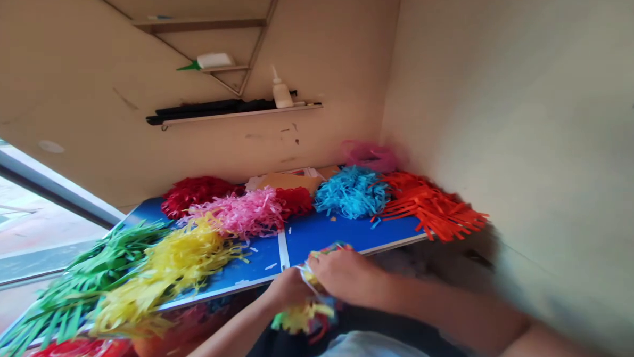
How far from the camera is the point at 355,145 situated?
0.756 m

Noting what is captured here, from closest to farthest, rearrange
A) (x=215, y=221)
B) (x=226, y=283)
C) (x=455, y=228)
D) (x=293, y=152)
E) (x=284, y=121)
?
(x=226, y=283), (x=455, y=228), (x=215, y=221), (x=284, y=121), (x=293, y=152)

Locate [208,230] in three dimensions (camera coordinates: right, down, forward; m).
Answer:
(-0.321, 0.205, 0.506)

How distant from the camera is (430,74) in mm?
600

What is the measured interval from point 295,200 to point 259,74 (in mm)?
585

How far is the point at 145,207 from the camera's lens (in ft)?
2.357

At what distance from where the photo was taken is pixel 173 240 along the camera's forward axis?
0.469 metres

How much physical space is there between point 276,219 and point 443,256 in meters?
0.659

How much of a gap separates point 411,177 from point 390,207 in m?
0.201

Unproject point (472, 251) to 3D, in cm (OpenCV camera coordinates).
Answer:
(52.7, 32.7, 55.0)

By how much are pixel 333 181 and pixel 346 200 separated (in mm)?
105

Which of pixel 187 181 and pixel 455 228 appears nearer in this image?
pixel 455 228

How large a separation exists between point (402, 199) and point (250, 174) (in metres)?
0.713

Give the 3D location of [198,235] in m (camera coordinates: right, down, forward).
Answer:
(-0.339, 0.216, 0.486)

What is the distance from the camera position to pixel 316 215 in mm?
586

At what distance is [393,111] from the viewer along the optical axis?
0.720 m

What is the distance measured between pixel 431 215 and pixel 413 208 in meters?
0.058

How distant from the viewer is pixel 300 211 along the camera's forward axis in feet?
1.995

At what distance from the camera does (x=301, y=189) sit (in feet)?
2.271

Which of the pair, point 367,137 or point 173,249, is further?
point 367,137

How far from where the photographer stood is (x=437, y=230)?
1.562 feet

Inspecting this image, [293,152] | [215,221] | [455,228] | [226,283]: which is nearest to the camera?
[226,283]
